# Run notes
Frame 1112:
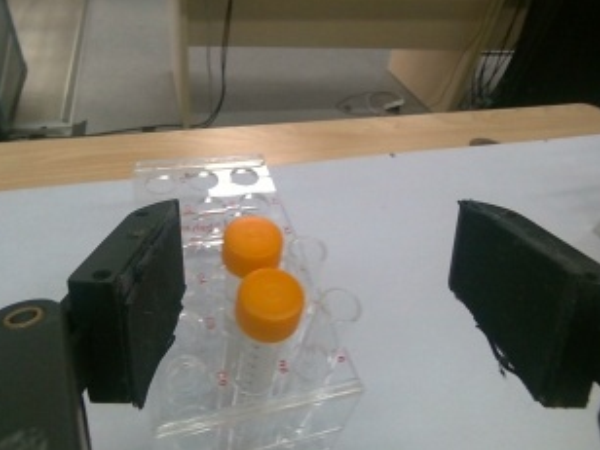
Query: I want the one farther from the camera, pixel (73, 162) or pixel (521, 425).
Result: Pixel (73, 162) is the more distant one.
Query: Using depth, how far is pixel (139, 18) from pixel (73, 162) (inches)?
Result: Best guess: 96.8 inches.
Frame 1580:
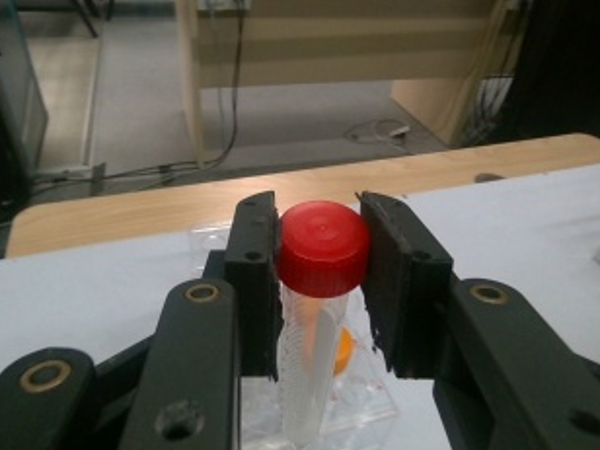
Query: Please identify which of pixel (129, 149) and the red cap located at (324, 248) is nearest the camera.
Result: Going with the red cap located at (324, 248).
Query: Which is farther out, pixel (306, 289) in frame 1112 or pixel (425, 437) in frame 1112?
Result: Pixel (425, 437) in frame 1112 sits farther back.
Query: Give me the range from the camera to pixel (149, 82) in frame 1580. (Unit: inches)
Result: Pixel (149, 82) in frame 1580 sits about 90.5 inches away.
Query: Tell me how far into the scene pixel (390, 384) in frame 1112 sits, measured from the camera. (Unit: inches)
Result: Roughly 9.6 inches from the viewpoint.
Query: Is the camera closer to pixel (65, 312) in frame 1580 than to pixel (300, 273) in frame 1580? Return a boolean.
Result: False
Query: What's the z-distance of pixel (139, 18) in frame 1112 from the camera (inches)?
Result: 95.0 inches from the camera.
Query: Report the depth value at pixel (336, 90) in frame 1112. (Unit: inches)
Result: 80.5 inches.
